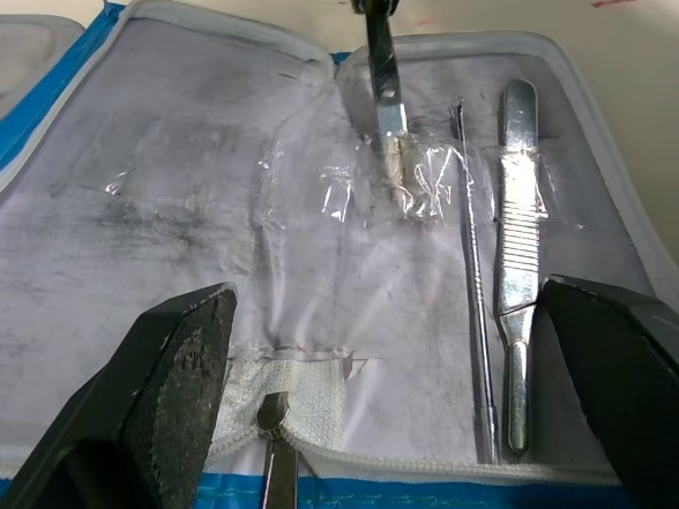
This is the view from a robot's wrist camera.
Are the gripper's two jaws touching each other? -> No, they're apart.
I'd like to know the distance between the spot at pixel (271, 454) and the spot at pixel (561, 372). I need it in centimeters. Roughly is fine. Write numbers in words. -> six centimetres
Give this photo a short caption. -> Gripper over an open case of metal instruments
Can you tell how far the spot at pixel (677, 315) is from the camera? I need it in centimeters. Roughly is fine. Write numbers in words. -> seven centimetres
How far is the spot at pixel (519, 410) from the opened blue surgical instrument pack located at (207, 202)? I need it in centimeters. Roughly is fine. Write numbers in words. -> nine centimetres
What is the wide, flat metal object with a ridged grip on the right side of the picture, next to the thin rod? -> A scalpel handle
